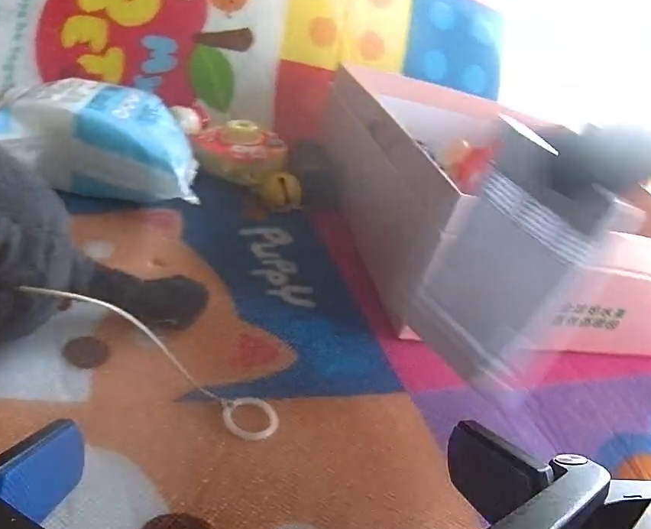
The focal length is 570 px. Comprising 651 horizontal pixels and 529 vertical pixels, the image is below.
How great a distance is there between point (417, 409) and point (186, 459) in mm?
88

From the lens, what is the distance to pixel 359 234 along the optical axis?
0.950 feet

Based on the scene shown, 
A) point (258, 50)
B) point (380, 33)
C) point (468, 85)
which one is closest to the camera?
point (258, 50)

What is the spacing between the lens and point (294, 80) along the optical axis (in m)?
0.39

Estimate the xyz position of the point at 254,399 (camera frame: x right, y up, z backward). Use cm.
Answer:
(-2.4, -4.5, -18.7)

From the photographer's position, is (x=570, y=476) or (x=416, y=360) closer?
(x=570, y=476)

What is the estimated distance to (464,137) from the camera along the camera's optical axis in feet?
1.30

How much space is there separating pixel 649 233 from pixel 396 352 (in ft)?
0.70

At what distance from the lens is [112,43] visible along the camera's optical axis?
0.33 metres

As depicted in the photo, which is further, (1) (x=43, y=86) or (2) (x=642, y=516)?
(1) (x=43, y=86)

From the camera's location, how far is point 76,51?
32.2 centimetres

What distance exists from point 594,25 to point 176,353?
1.769 ft

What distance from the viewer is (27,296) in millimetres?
146

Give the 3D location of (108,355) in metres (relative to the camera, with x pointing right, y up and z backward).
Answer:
(-0.074, -0.031, -0.184)

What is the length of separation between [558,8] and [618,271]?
0.36 m

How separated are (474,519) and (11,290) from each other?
0.515ft

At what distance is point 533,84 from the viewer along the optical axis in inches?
18.64

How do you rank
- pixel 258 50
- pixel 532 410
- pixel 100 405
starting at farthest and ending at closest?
pixel 258 50, pixel 532 410, pixel 100 405

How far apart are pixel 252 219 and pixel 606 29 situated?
0.47 m

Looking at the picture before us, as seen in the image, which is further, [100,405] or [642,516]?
[100,405]

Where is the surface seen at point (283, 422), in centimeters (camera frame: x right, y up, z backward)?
(-1.3, -5.2, -18.2)

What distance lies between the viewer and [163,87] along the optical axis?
0.35 m

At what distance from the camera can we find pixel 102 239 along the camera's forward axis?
239 mm
